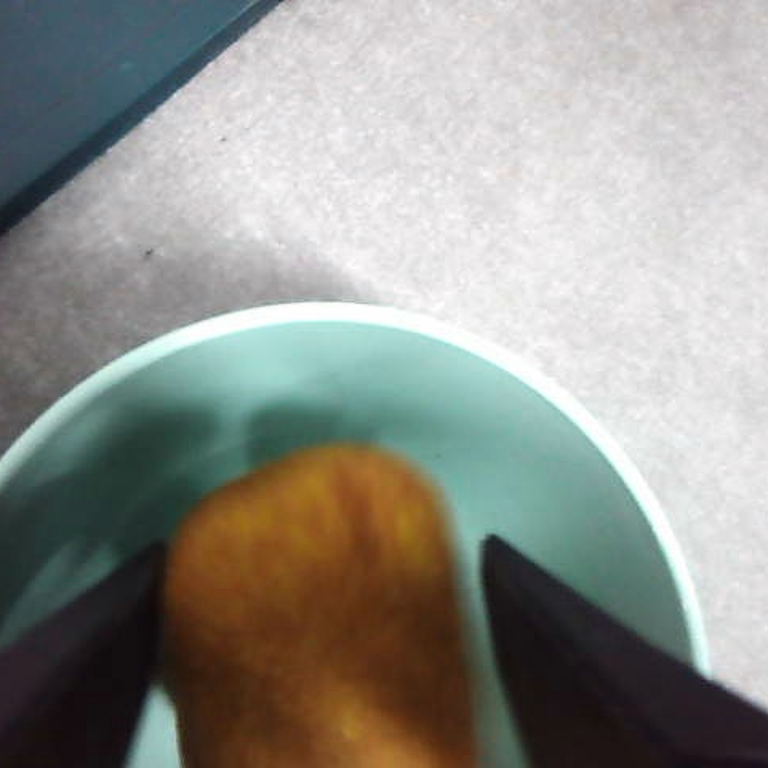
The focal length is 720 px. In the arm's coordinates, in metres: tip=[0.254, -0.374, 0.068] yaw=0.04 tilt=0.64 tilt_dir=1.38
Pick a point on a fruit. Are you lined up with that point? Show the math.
Fruit: pixel (317, 642)
Going straight down, the gripper lands at: (334, 559)
Offset right in the image ≈ -0.005 m
Offset up in the image ≈ -0.011 m
Image right, in the arm's axes = (cos(yaw), sin(yaw)) = (cos(0.04), sin(0.04)) = (0.999, 0.040)
Image up, in the arm's axes = (-sin(yaw), cos(yaw)) = (-0.040, 0.999)
Move = offset right × image right + offset up × image up = -0.005 × (0.999, 0.040) + (-0.011) × (-0.040, 0.999) = (-0.005, -0.011) m
New position = tip + move = (0.254, -0.374) + (-0.005, -0.011) = (0.249, -0.385) m
Distance to move = √((-0.005)² + (-0.011)²) = 0.012 m
Lined up (within 0.02 m)? 0.012 < 0.02, so yes
